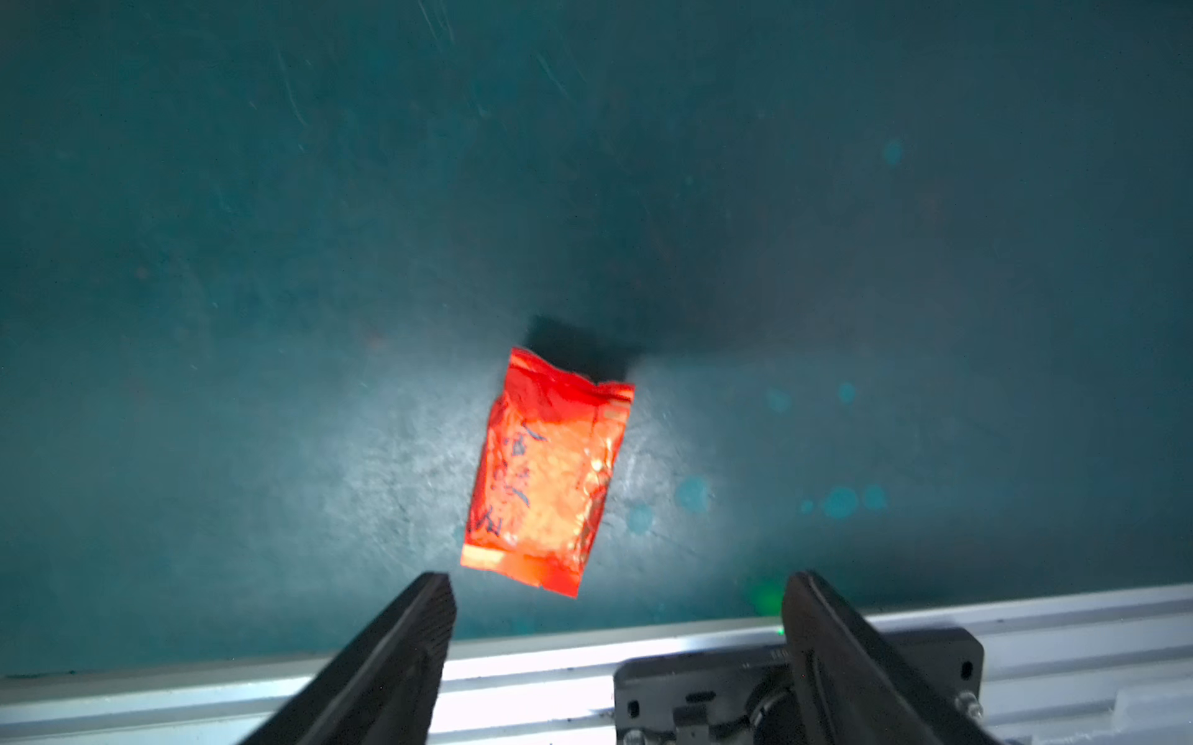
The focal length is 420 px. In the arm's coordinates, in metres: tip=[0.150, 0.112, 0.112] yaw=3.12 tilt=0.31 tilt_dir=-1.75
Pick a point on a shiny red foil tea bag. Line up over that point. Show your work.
Shiny red foil tea bag: at (557, 417)
Going straight down, the gripper lands at: (596, 460)
Gap right in the image ≈ -0.017 m
Gap up in the image ≈ 0.018 m
Image right, in the arm's axes = (cos(yaw), sin(yaw)) = (cos(3.12), sin(3.12)) = (-1.000, 0.022)
Image up, in the arm's axes = (-sin(yaw), cos(yaw)) = (-0.022, -1.000)
Move = gap right × image right + gap up × image up = -0.017 × (-1.000, 0.022) + 0.018 × (-0.022, -1.000) = (0.017, -0.018) m
Target = tip + move = (0.150, 0.112) + (0.017, -0.018) = (0.167, 0.094) m
Length of the move = √(0.017² + (-0.018)²) = 0.025 m
Lined up already (within 0.02 m)? 0.025 ≥ 0.02, so no
